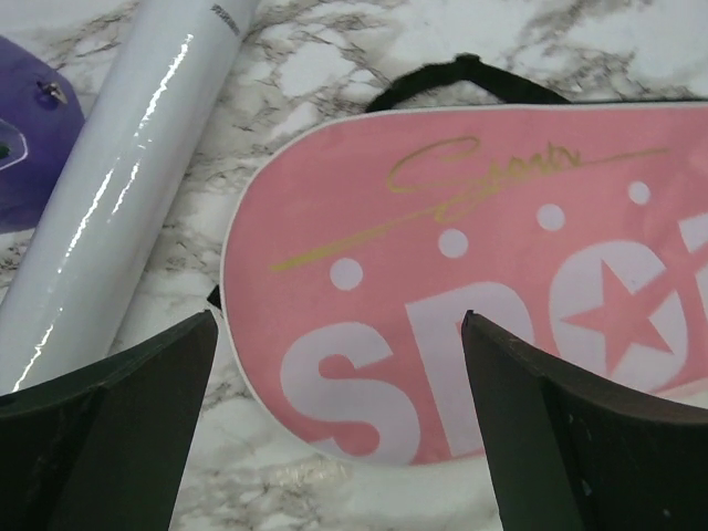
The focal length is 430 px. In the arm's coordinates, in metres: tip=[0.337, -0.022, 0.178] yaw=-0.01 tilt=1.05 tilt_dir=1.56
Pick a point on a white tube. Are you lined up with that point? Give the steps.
White tube: pixel (123, 188)
Spot straight below the gripper: (346, 334)
Gap right in the picture: about -0.137 m
Gap up in the picture: about 0.088 m
Picture right, in the arm's axes = (cos(yaw), sin(yaw)) = (cos(-0.01), sin(-0.01)) = (1.000, -0.010)
Picture up, in the arm's axes = (-sin(yaw), cos(yaw)) = (0.010, 1.000)
Move = gap right * picture right + gap up * picture up = -0.137 * (1.000, -0.010) + 0.088 * (0.010, 1.000) = (-0.136, 0.089) m
Goal = tip + move = (0.337, -0.022) + (-0.136, 0.089) = (0.201, 0.067) m
Length of the move = sqrt((-0.136)^2 + 0.089^2) = 0.163 m
Lined up (within 0.02 m)? 0.163 >= 0.02, so no
